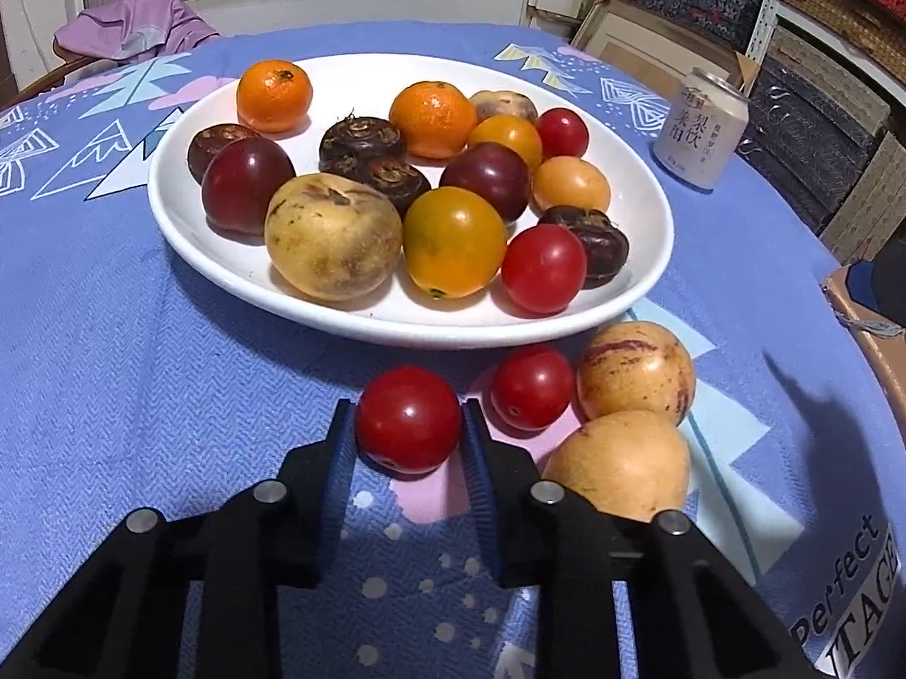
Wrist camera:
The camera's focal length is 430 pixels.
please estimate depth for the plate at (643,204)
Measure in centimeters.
19
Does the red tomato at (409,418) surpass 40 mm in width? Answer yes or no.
No
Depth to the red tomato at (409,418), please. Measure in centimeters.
11
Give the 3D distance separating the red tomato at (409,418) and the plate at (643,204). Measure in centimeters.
17
